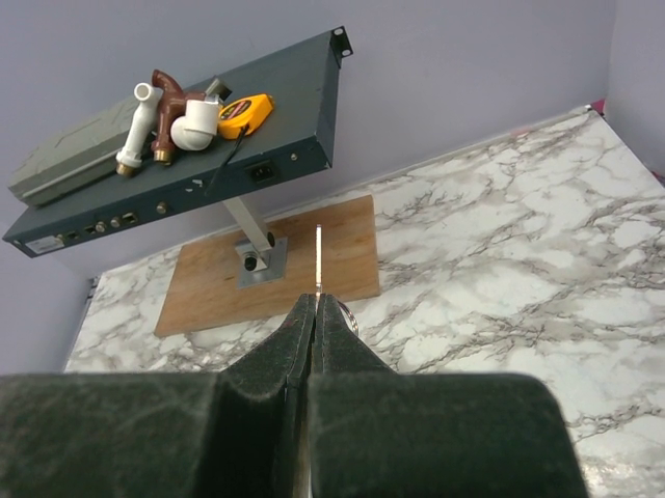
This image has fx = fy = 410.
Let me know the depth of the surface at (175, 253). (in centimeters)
92.1 cm

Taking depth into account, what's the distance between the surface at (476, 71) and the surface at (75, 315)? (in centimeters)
100.1 cm

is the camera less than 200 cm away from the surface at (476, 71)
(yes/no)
Yes

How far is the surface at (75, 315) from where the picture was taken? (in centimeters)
95.1 cm

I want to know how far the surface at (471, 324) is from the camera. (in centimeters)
56.8 cm

